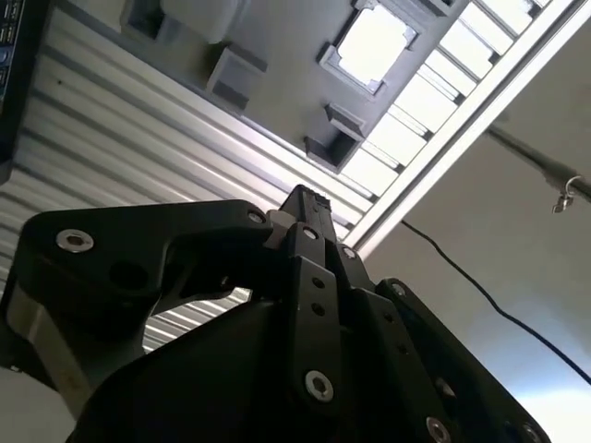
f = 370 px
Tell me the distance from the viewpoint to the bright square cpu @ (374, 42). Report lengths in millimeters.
I'd estimate 277 millimeters.
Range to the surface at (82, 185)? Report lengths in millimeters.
The camera is 359 millimeters from the surface at (82, 185).
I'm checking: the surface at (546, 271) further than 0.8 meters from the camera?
Yes.
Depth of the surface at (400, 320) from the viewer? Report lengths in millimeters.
Looks like 92 millimeters.
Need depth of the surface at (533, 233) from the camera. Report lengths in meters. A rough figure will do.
About 1.41 meters from the camera.
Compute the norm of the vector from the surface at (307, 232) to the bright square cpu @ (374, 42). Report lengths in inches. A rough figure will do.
Somewhere around 9 inches.
